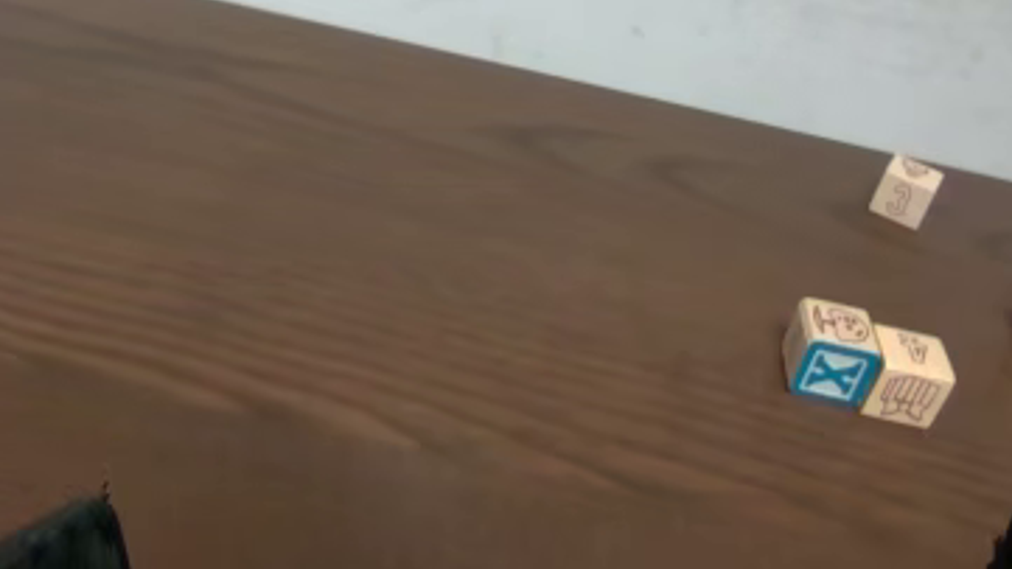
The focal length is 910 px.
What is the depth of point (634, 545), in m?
0.30
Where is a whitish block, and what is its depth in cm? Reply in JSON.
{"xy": [912, 385], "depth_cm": 37.2}
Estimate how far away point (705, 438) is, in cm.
35.3
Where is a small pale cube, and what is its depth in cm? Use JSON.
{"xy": [831, 348], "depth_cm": 37.4}
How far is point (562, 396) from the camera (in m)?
0.36
